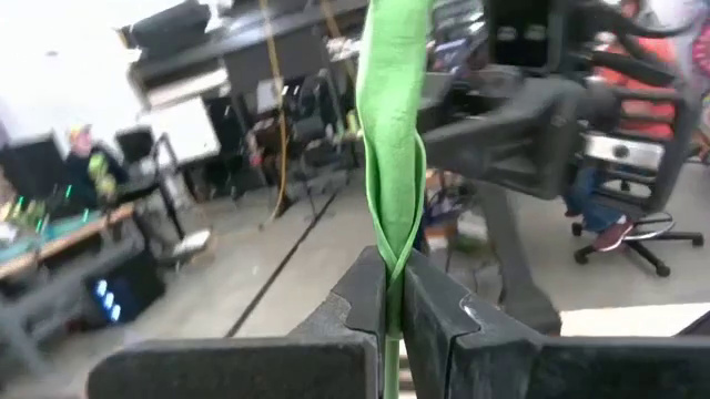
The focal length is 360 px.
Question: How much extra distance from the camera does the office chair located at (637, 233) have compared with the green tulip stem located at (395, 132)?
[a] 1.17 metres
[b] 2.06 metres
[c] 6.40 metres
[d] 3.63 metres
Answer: [b]

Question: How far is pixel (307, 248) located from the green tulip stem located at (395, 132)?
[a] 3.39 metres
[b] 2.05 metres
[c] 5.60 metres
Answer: [a]

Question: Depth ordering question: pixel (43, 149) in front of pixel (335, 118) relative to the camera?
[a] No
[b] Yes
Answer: [b]

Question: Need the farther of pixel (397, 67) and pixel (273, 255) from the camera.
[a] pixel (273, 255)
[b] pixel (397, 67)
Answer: [a]

